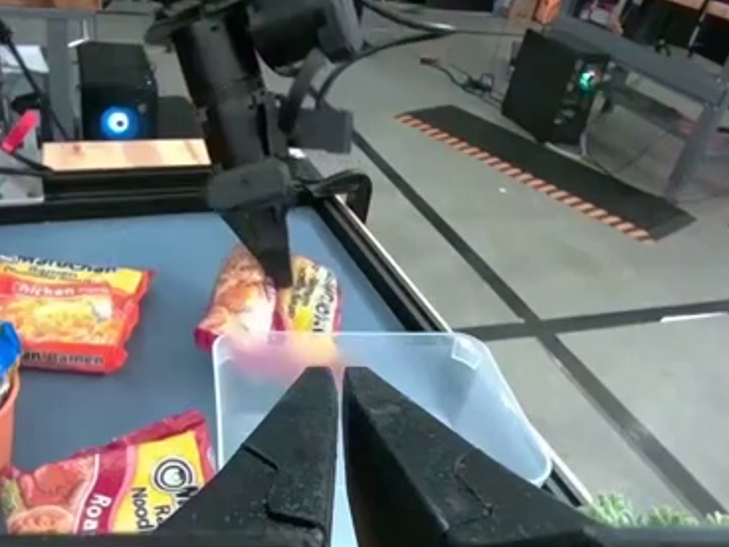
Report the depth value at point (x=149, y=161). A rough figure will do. Around 74 centimetres
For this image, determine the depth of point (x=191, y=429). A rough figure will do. Around 36 centimetres
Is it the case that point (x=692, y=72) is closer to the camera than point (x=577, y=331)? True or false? False
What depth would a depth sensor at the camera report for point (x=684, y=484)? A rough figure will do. Around 164 centimetres
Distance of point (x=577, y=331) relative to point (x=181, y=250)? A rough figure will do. Around 174 centimetres
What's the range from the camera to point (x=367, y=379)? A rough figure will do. Around 10 centimetres
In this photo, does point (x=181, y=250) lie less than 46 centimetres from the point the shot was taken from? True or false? False
